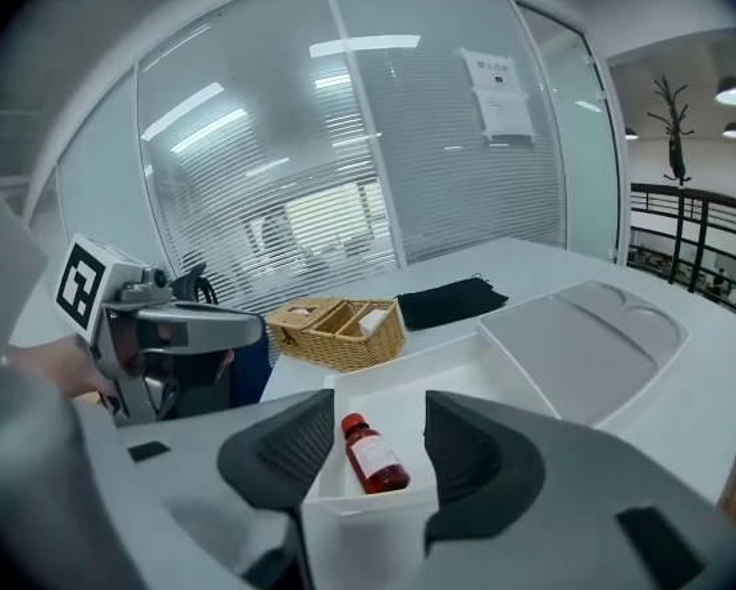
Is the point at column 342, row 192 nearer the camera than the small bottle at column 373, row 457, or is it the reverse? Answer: The small bottle at column 373, row 457.
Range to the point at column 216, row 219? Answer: 725mm.
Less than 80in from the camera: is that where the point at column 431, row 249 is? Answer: Yes.
